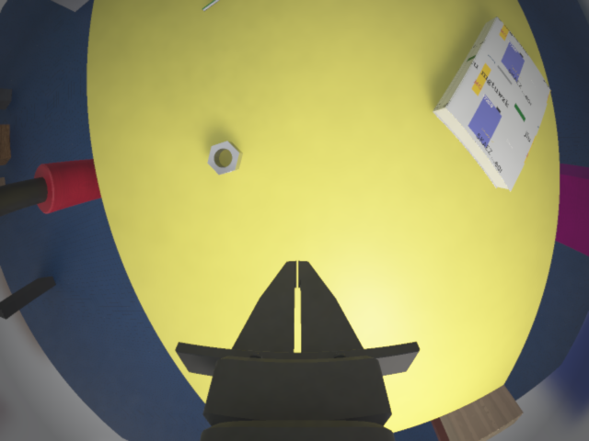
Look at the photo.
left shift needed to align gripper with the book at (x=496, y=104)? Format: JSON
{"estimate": false}
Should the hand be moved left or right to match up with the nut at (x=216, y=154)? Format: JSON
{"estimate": "left"}
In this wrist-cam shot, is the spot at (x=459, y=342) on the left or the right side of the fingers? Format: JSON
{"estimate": "right"}
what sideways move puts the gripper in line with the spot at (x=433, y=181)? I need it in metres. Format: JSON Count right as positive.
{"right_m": 0.164}
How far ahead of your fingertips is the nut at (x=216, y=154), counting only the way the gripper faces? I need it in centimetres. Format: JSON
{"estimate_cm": 10.6}
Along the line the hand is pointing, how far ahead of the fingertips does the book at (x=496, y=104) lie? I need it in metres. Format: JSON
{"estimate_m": 0.096}
